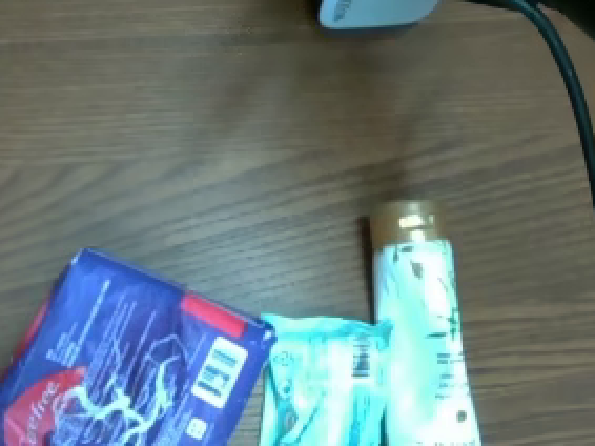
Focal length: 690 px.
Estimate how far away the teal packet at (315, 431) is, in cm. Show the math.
Real span ≈ 7.0 cm
Edges: (261, 431), (381, 431)
Span in pixels = 381 - 261 = 120 px
Depth = focal length · real span / span in pixels = 690 · 7.0 / 120 = 40.2 cm
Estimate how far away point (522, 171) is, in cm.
49.5
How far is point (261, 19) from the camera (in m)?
0.49
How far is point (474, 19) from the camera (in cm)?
52.8
